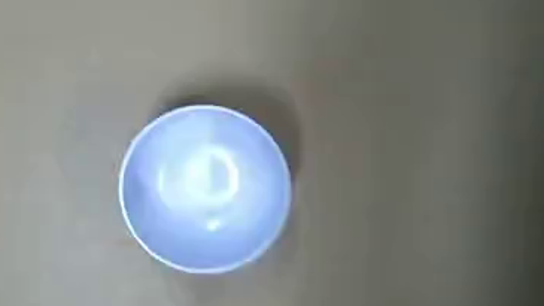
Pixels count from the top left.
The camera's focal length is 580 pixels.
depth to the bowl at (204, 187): 51.0 cm
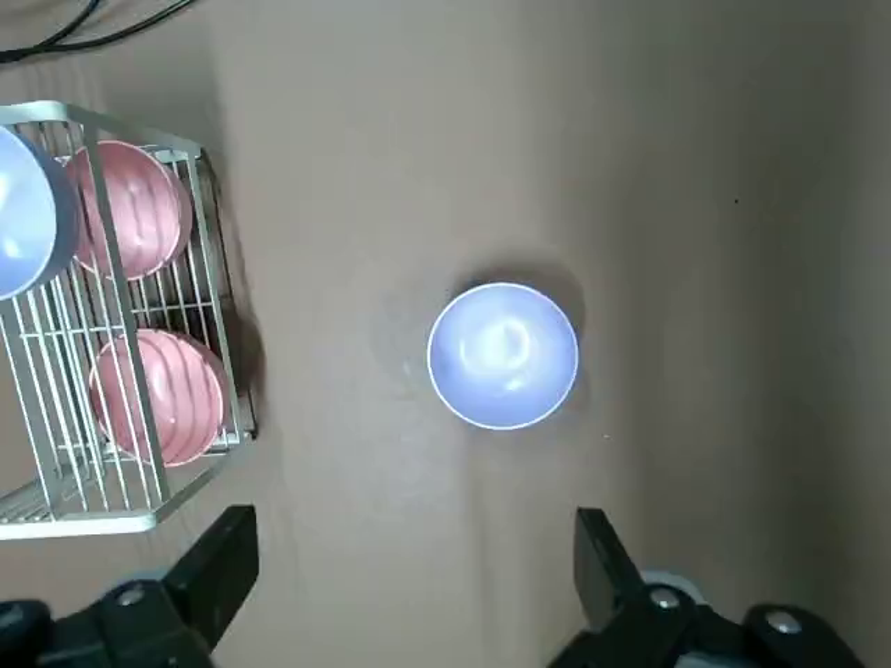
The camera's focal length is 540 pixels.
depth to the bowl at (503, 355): 53.6 cm
